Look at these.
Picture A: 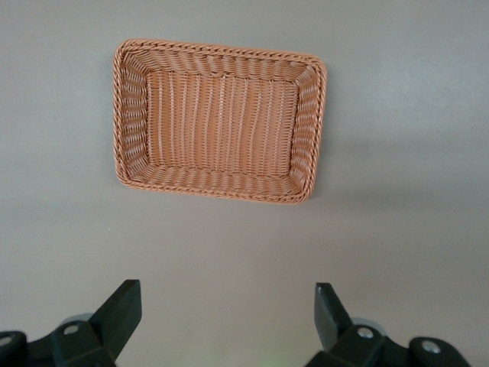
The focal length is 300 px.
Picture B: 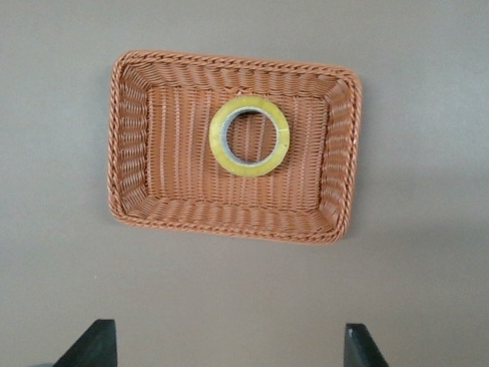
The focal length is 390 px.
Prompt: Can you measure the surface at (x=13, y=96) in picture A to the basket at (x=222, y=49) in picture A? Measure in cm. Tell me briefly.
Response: 41.0 cm

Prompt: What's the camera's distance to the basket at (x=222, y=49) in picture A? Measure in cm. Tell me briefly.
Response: Depth: 46.4 cm.

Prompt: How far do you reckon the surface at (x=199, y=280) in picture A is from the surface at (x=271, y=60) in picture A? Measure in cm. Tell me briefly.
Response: I get 44.7 cm.

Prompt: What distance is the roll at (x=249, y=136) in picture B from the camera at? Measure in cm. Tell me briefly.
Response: Maybe 59.9 cm.

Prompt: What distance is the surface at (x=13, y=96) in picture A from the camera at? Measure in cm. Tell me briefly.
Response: About 54.9 cm.

